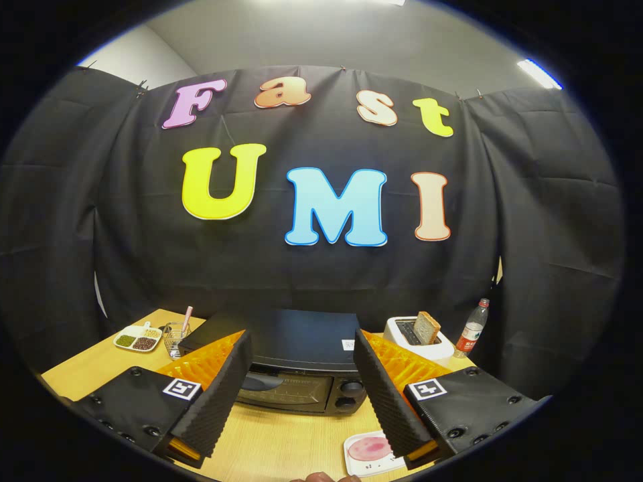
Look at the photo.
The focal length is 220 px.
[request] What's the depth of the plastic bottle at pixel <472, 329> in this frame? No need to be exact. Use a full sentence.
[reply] From where the picture was taken, the plastic bottle at pixel <472, 329> is about 47 cm away.
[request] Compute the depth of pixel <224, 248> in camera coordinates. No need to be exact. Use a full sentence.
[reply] In this image, the depth of pixel <224, 248> is roughly 66 cm.
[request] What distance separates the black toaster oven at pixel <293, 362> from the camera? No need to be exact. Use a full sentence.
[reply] From the lens, the black toaster oven at pixel <293, 362> is about 27 cm away.
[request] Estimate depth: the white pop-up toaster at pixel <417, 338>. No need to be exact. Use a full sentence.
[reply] The white pop-up toaster at pixel <417, 338> has a depth from the camera of 41 cm.
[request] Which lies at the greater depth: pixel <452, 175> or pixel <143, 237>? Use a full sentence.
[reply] Of pixel <452, 175> and pixel <143, 237>, the more distant from the viewpoint is pixel <452, 175>.
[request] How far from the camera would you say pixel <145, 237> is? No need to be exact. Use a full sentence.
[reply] Pixel <145, 237> is at a depth of 62 cm.
